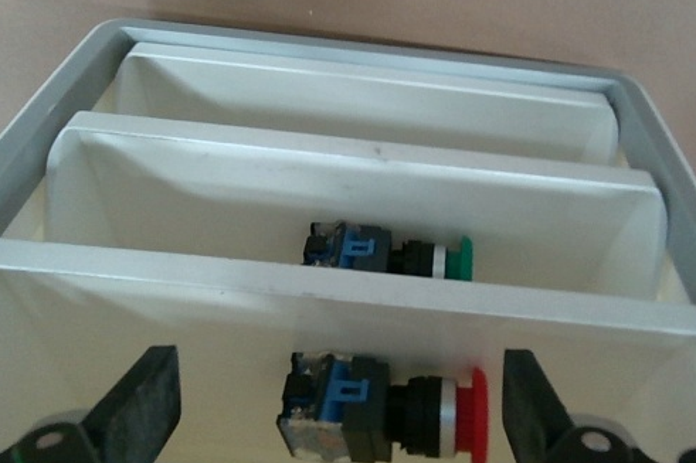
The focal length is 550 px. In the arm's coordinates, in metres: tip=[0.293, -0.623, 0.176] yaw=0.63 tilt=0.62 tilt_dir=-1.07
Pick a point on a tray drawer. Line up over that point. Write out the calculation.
Tray drawer: at (345, 300)
Going straight down, the gripper lands at: (351, 299)
Offset right in the image: about -0.002 m
Offset up in the image: about 0.002 m
Image right, in the arm's axes = (cos(yaw), sin(yaw)) = (cos(0.63), sin(0.63)) = (0.808, 0.589)
Image up, in the arm's axes = (-sin(yaw), cos(yaw)) = (-0.589, 0.808)
Move = offset right * image right + offset up * image up = -0.002 * (0.808, 0.589) + 0.002 * (-0.589, 0.808) = (-0.003, 0.000) m
New position = tip + move = (0.293, -0.623) + (-0.003, 0.000) = (0.290, -0.623) m
Length of the move = sqrt((-0.003)^2 + 0.000^2) = 0.003 m
Lined up already (within 0.02 m)? 0.003 < 0.02, so yes
